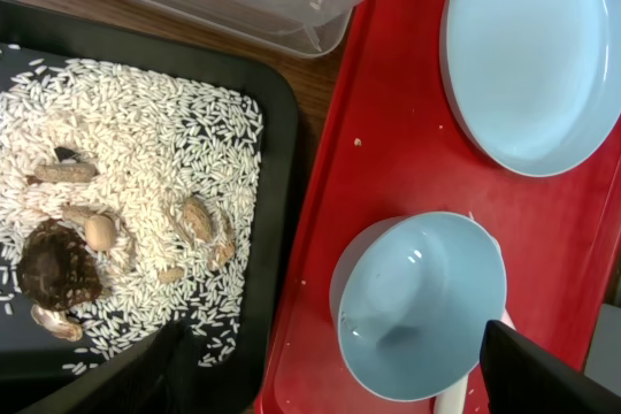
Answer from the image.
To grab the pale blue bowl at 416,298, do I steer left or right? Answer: right
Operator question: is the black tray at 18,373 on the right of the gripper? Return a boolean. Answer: false
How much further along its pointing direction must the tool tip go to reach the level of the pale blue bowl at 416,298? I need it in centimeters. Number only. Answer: 14.4
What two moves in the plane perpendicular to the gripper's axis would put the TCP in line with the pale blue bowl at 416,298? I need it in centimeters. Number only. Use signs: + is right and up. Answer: 5.7, -10.6
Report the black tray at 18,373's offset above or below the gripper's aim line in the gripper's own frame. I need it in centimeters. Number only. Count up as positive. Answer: -8.7
